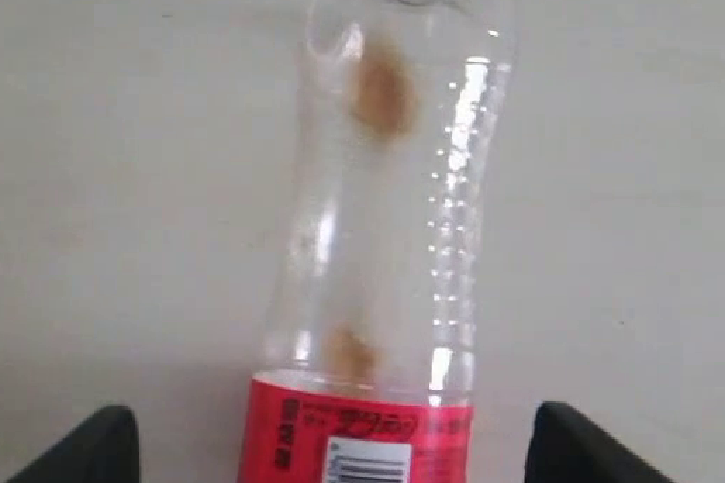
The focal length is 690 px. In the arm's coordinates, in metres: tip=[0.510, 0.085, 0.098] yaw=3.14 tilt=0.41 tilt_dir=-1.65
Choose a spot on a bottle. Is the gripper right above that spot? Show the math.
Bottle: at (370, 382)
Spot straight below the gripper: (328, 411)
Gap right in the image ≈ 0.016 m
Gap up in the image ≈ 0.001 m
Image right, in the arm's axes = (cos(yaw), sin(yaw)) = (cos(3.14), sin(3.14)) = (-1.000, 0.002)
Image up, in the arm's axes = (-sin(yaw), cos(yaw)) = (-0.002, -1.000)
Move = gap right × image right + gap up × image up = 0.016 × (-1.000, 0.002) + 0.001 × (-0.002, -1.000) = (-0.016, -0.001) m
Goal = tip + move = (0.510, 0.085) + (-0.016, -0.001) = (0.494, 0.084) m
Distance to move = √((-0.016)² + (-0.001)²) = 0.016 m
Lined up (within 0.02 m)? 0.016 < 0.02, so yes
